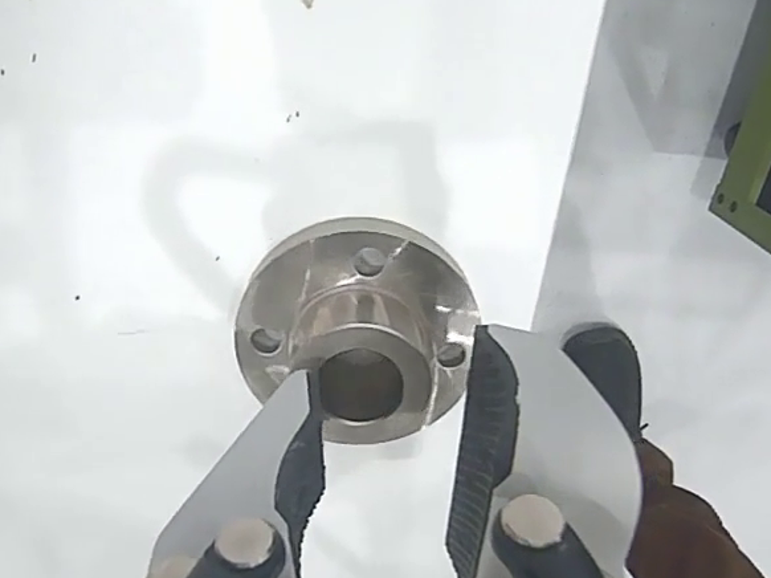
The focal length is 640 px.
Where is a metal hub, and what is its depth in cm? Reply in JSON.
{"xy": [364, 305], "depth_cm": 12.8}
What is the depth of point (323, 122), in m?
0.12
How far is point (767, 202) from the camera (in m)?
0.60
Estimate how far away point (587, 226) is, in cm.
73.3
